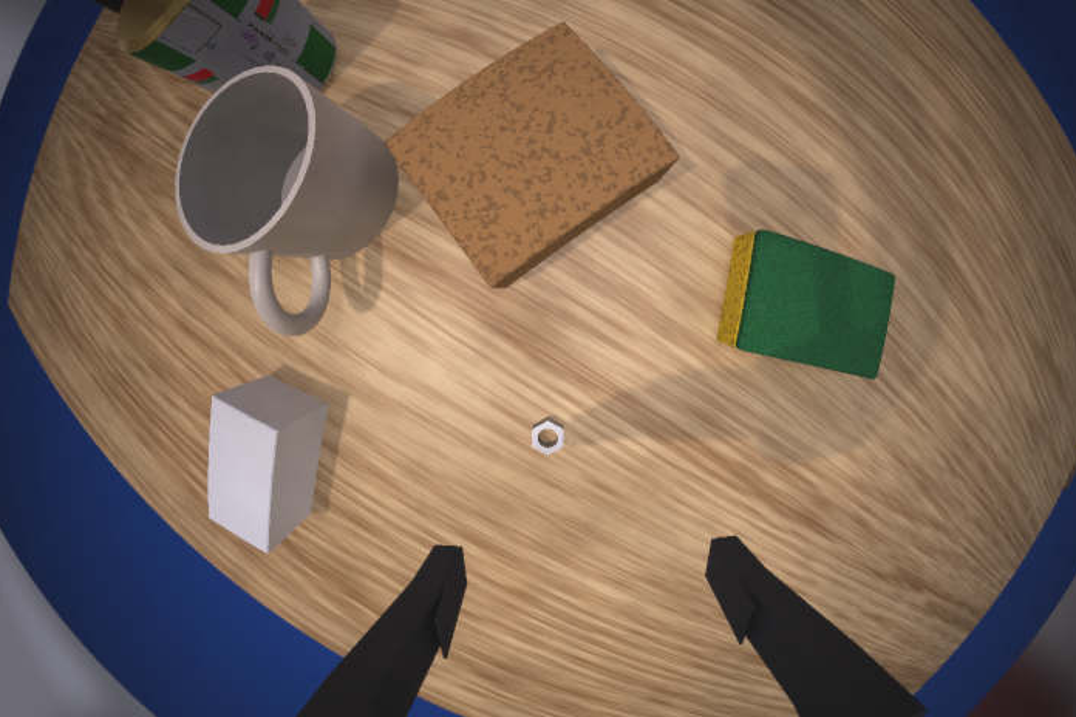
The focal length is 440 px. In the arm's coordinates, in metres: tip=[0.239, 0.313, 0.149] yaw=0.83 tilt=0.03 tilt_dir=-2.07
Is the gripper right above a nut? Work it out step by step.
Nut: at (541, 442)
Spot straight below the gripper: (578, 446)
Offset right in the image ≈ -0.019 m
Offset up in the image ≈ 0.004 m
Image right, in the arm's axes = (cos(yaw), sin(yaw)) = (cos(0.83), sin(0.83)) = (0.675, 0.738)
Image up, in the arm's axes = (-sin(yaw), cos(yaw)) = (-0.738, 0.675)
Move = offset right * image right + offset up * image up = -0.019 * (0.675, 0.738) + 0.004 * (-0.738, 0.675) = (-0.016, -0.011) m
Goal = tip + move = (0.239, 0.313) + (-0.016, -0.011) = (0.223, 0.302) m
Length of the move = sqrt((-0.016)^2 + (-0.011)^2) = 0.019 m
Lined up (within 0.02 m)? 0.019 < 0.02, so yes
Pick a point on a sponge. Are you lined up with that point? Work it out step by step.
Sponge: at (806, 305)
Spot straight below the gripper: (578, 446)
Offset right in the image ≈ 0.106 m
Offset up in the image ≈ 0.078 m
Image right, in the arm's axes = (cos(yaw), sin(yaw)) = (cos(0.83), sin(0.83)) = (0.675, 0.738)
Image up, in the arm's axes = (-sin(yaw), cos(yaw)) = (-0.738, 0.675)
Move = offset right * image right + offset up * image up = 0.106 * (0.675, 0.738) + 0.078 * (-0.738, 0.675) = (0.014, 0.131) m
Goal = tip + move = (0.239, 0.313) + (0.014, 0.131) = (0.253, 0.444) m
Length of the move = sqrt(0.014^2 + 0.131^2) = 0.132 m
Lined up (within 0.02 m)? 0.132 >= 0.02, so no
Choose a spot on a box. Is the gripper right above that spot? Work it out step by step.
Box: at (531, 153)
Spot straight below the gripper: (578, 446)
Offset right in the image ≈ -0.019 m
Offset up in the image ≈ 0.137 m
Image right, in the arm's axes = (cos(yaw), sin(yaw)) = (cos(0.83), sin(0.83)) = (0.675, 0.738)
Image up, in the arm's axes = (-sin(yaw), cos(yaw)) = (-0.738, 0.675)
Move = offset right * image right + offset up * image up = -0.019 * (0.675, 0.738) + 0.137 * (-0.738, 0.675) = (-0.114, 0.078) m
Goal = tip + move = (0.239, 0.313) + (-0.114, 0.078) = (0.125, 0.391) m
Length of the move = sqrt((-0.114)^2 + 0.078^2) = 0.138 m
Lined up (within 0.02 m)? 0.138 >= 0.02, so no
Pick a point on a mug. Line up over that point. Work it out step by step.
Mug: at (260, 170)
Spot straight below the gripper: (578, 446)
Offset right in the image ≈ -0.164 m
Offset up in the image ≈ 0.153 m
Image right, in the arm's axes = (cos(yaw), sin(yaw)) = (cos(0.83), sin(0.83)) = (0.675, 0.738)
Image up, in the arm's axes = (-sin(yaw), cos(yaw)) = (-0.738, 0.675)
Move = offset right * image right + offset up * image up = -0.164 * (0.675, 0.738) + 0.153 * (-0.738, 0.675) = (-0.224, -0.018) m
Goal = tip + move = (0.239, 0.313) + (-0.224, -0.018) = (0.015, 0.295) m
Length of the move = sqrt((-0.224)^2 + (-0.018)^2) = 0.225 m
Lined up before moving (within 0.02 m)? 0.225 >= 0.02, so no
